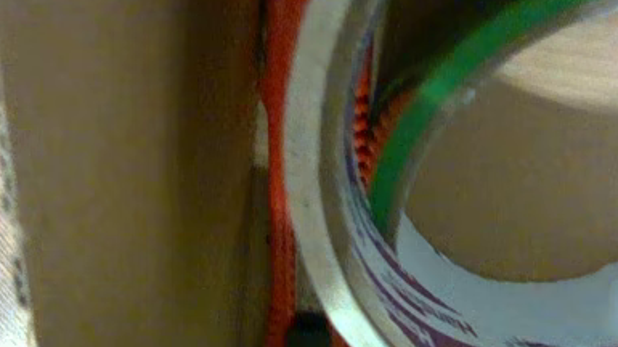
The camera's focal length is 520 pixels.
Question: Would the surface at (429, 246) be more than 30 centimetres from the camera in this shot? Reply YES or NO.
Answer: NO.

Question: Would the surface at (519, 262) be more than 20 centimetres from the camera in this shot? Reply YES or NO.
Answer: NO.

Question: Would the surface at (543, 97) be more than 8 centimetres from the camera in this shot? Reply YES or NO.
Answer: YES.

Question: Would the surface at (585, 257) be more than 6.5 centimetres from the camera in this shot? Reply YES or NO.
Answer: YES.

